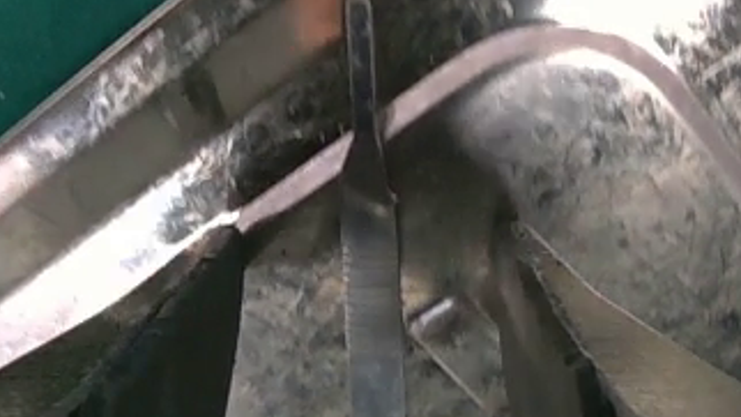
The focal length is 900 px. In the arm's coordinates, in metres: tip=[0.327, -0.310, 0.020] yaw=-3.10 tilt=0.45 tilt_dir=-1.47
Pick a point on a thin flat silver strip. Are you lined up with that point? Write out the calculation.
Thin flat silver strip: pixel (369, 293)
Where the gripper would land: (371, 234)
Gap right in the image ~ 0.000 m
Gap up in the image ~ -0.012 m
Image right, in the arm's axes = (cos(yaw), sin(yaw)) = (cos(-3.10), sin(-3.10)) = (-0.999, -0.042)
Image up, in the arm's axes = (-sin(yaw), cos(yaw)) = (0.042, -0.999)
Move = gap right * image right + gap up * image up = 0.000 * (-0.999, -0.042) + (-0.012) * (0.042, -0.999) = (-0.001, 0.012) m
New position = tip + move = (0.327, -0.310) + (-0.001, 0.012) = (0.326, -0.298) m
Length of the move = sqrt((-0.001)**2 + 0.012**2) = 0.012 m
Lined up (within 0.02 m)? 0.012 < 0.02, so yes
